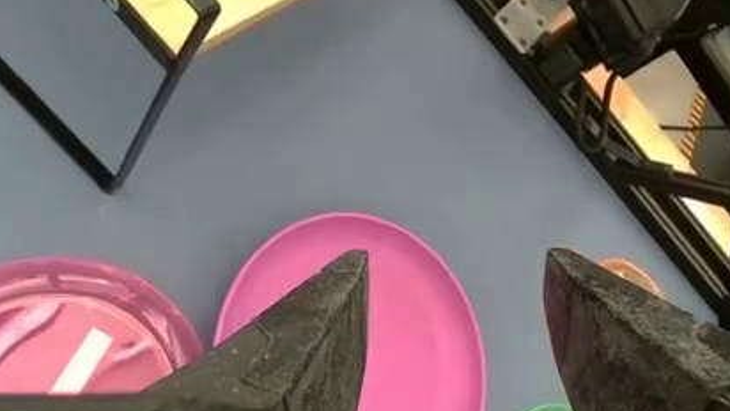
> how far away is the point at 156,199 from the camera in this shot
Measure in centimeters.
36.1 cm
> Could you figure out which of the point at 674,174 and the point at 362,139 is farther away?
the point at 674,174
> The point at 589,73 is how far from the camera (centimeters)?
62.8 cm
